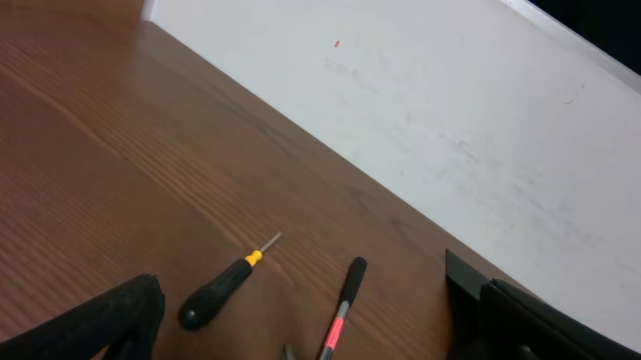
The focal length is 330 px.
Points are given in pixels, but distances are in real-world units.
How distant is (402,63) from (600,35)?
0.30 metres

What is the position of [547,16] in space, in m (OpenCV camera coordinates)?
(0.337, -0.247, 0.483)

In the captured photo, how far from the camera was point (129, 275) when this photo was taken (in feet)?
0.81

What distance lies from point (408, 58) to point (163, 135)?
39.7 cm

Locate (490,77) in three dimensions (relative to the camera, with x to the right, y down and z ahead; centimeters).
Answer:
(26.8, -16.5, 51.8)

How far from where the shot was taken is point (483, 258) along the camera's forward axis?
62.6 centimetres

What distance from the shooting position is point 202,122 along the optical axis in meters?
0.47

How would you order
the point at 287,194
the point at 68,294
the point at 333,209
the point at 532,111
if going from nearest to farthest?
1. the point at 68,294
2. the point at 287,194
3. the point at 333,209
4. the point at 532,111

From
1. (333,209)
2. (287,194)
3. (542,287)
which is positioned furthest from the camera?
(542,287)

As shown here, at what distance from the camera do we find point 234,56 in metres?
0.63

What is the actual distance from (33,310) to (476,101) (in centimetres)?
58.7

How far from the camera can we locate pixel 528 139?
53.2 cm

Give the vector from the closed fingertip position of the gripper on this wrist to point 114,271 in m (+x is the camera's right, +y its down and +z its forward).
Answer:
(-0.156, 0.035, 0.147)

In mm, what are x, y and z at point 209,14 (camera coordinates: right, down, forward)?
(-216, -317, 615)

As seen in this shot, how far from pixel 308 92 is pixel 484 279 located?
0.46 m

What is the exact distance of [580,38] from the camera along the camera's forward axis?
0.48 m

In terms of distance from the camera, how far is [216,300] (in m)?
0.25

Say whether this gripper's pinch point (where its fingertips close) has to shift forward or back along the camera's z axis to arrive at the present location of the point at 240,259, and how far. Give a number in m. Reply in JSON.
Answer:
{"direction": "forward", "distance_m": 0.201}

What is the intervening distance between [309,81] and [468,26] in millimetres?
276

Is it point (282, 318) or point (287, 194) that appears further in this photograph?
point (287, 194)

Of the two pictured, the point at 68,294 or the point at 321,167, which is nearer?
the point at 68,294

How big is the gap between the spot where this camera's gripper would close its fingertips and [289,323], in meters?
0.22

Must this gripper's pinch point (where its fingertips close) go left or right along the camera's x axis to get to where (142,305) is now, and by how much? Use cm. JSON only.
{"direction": "left", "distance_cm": 4.7}

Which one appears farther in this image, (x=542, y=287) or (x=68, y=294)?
(x=542, y=287)

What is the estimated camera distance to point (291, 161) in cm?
52.0

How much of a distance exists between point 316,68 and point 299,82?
0.138 ft

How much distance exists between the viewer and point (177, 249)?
0.941ft
